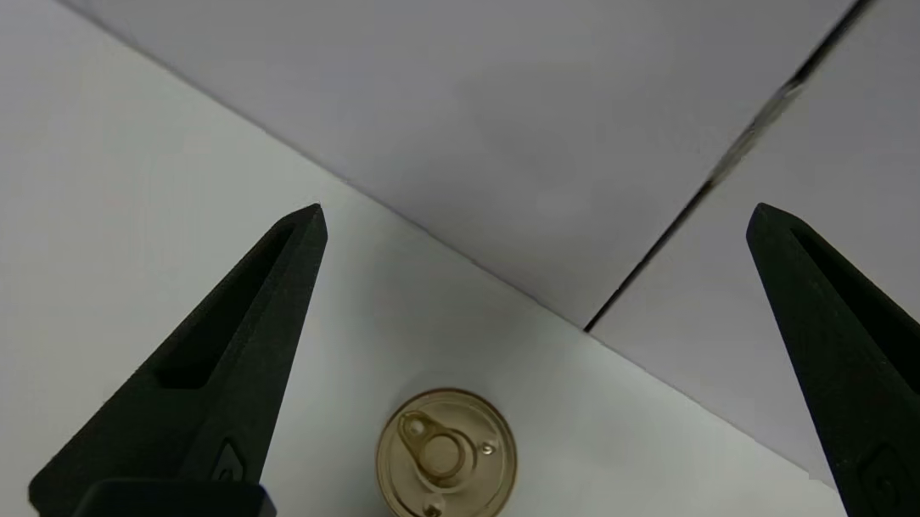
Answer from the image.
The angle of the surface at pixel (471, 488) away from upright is 86°.
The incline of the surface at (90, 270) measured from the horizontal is 0°.
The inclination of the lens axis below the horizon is 62°.
